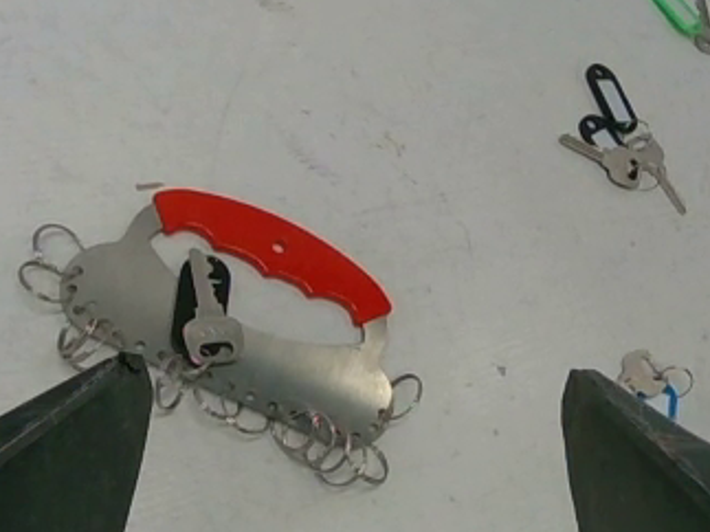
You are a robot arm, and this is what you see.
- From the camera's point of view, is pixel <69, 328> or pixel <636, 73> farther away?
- Pixel <636, 73>.
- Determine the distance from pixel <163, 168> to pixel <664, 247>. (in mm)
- 277 mm.
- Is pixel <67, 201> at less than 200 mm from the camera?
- No.
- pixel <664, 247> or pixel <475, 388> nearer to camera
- Pixel <475, 388>.
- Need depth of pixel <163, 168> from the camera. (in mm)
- 396 mm.
